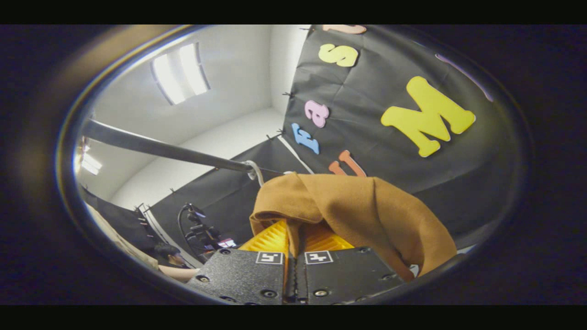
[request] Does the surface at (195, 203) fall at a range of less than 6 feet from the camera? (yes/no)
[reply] Yes
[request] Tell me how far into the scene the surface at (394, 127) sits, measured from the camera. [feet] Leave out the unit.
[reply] 1.6
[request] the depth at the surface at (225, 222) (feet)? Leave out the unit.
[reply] 4.4
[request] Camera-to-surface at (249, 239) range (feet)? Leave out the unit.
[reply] 4.2
